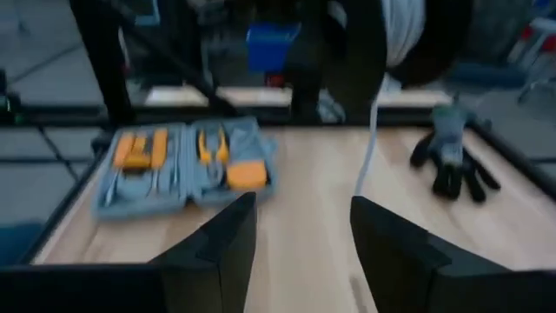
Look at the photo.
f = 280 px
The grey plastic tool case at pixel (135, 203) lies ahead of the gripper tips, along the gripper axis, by 228 mm.
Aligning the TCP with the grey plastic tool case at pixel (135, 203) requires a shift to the left.
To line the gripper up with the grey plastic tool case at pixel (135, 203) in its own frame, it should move 200 mm to the left and 129 mm down.
